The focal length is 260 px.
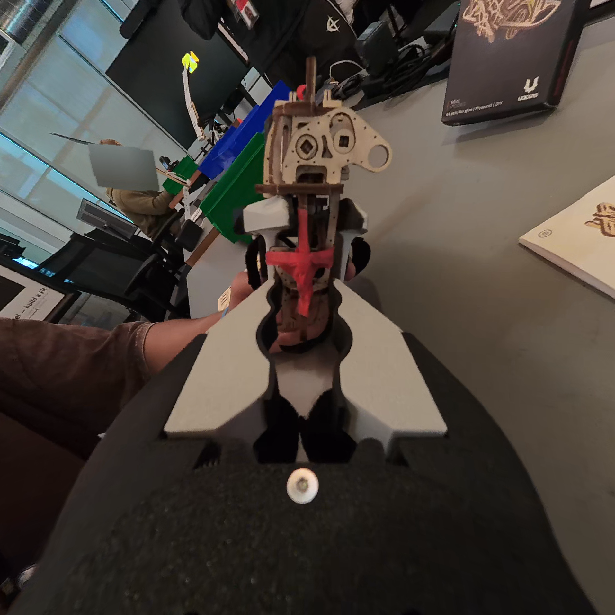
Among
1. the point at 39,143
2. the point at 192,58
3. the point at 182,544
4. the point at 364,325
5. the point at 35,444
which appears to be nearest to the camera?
the point at 182,544

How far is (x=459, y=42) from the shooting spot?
24.5 centimetres

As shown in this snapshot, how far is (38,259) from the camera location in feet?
12.485

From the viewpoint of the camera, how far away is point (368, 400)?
0.070 meters

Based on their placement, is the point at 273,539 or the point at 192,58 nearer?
the point at 273,539

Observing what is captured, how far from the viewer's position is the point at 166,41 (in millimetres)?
2784

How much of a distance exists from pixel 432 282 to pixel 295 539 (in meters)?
0.207

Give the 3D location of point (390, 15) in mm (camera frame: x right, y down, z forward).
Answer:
(616, -2157, 1908)

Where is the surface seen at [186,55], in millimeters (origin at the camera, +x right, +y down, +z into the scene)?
(-1311, -2742, 2803)

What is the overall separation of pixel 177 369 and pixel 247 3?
5.290 ft

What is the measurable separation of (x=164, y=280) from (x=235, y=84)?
9.870ft

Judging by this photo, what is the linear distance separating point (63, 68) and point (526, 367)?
19.077ft

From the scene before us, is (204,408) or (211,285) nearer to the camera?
(204,408)

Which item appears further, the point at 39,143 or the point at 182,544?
the point at 39,143

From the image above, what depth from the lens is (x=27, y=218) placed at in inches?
152.97

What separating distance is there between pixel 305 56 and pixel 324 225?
1.531 m

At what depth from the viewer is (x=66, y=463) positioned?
1.026 feet

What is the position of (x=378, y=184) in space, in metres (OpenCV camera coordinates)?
(0.094, -0.164, 0.344)

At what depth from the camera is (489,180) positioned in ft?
0.746

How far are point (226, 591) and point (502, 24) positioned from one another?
376 mm

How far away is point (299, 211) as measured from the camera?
0.120m

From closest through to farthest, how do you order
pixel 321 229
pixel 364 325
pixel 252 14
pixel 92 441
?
1. pixel 364 325
2. pixel 321 229
3. pixel 92 441
4. pixel 252 14

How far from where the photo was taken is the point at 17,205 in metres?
3.811
